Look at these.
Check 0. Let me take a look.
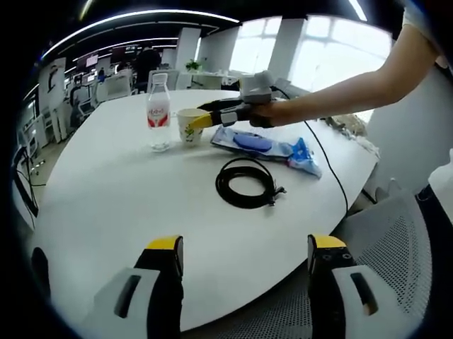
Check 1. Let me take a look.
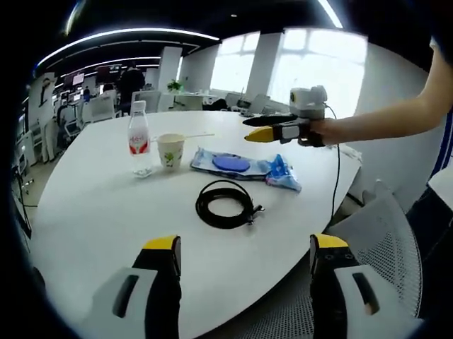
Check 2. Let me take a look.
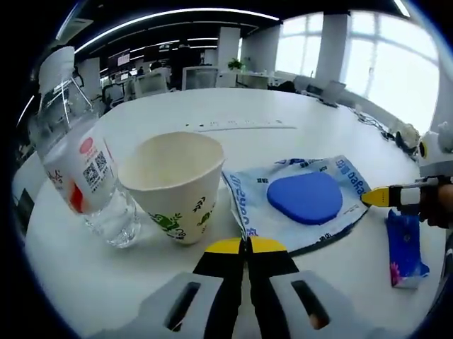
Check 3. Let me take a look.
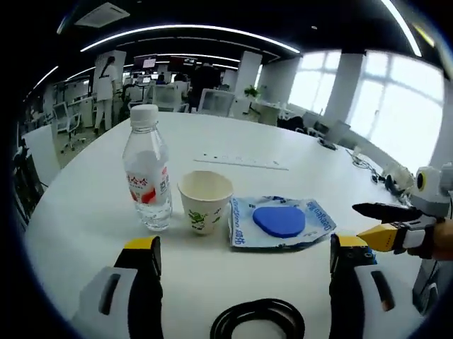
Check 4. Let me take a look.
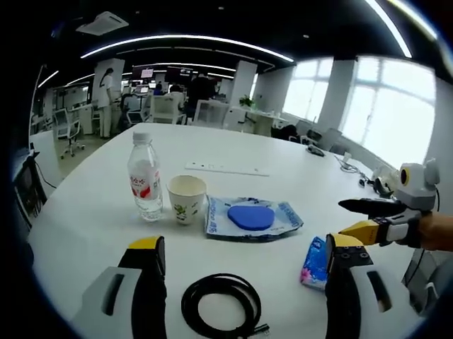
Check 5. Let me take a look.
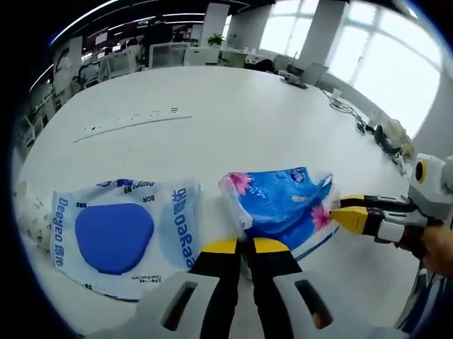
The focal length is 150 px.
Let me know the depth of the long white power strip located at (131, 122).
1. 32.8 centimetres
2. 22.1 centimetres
2.
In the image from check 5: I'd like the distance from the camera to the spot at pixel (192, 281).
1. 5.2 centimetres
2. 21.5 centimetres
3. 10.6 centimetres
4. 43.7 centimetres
1.
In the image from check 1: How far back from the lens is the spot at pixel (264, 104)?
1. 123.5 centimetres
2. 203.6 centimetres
2.
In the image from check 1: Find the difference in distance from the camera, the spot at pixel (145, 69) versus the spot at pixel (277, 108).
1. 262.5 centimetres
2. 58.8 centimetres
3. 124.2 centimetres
3.
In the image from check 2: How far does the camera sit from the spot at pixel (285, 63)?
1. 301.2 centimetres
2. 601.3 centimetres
1.
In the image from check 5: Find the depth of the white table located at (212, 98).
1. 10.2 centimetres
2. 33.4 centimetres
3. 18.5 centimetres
2.
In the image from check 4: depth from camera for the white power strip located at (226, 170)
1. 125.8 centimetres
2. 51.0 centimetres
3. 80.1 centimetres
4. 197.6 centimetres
2.
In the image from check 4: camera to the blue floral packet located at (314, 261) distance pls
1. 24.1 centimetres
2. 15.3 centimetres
1.
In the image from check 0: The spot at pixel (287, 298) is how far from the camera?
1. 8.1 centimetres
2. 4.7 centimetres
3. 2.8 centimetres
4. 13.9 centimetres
4.
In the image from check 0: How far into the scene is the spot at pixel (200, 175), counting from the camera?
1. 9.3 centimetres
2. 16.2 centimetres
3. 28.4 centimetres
3.
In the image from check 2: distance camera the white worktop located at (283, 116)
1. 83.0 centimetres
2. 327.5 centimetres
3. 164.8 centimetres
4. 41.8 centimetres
4.
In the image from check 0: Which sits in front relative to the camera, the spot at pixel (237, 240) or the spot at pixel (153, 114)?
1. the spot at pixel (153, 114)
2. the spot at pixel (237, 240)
2.
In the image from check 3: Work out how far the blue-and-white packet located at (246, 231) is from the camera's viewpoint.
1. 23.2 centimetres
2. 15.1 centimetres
1.
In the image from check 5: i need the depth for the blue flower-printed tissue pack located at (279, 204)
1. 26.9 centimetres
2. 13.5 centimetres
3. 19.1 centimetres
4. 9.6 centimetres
2.
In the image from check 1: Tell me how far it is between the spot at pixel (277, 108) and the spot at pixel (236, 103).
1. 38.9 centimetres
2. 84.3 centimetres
2.
